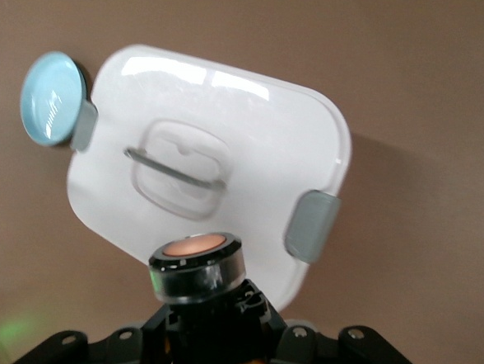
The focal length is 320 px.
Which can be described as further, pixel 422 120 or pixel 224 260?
pixel 422 120

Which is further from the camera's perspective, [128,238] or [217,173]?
[128,238]

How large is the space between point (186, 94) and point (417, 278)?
353 mm

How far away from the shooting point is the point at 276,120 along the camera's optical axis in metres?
0.31

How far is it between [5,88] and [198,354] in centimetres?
86.5

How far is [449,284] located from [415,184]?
124mm

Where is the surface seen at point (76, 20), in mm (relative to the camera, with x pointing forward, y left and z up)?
(647, 338, 328)

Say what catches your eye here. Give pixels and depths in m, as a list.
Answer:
- switch [197, 264]: 0.117 m

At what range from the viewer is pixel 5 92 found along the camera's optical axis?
73.2 centimetres

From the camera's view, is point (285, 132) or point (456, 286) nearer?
point (285, 132)

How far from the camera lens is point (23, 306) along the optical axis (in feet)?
2.23

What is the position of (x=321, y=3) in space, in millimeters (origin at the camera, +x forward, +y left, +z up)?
(451, -113, 251)

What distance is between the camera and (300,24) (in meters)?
0.46

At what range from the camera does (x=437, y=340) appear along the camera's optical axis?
0.38 m

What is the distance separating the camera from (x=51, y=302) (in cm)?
64.5

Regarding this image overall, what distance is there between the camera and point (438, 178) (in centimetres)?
38.6

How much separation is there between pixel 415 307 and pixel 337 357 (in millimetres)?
352

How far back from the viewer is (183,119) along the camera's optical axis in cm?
35.3
